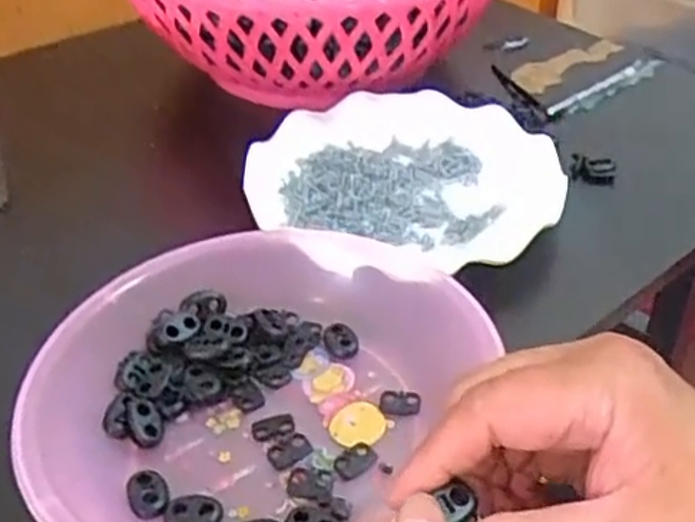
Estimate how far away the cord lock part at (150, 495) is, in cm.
33.3
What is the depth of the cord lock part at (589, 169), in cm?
55.1
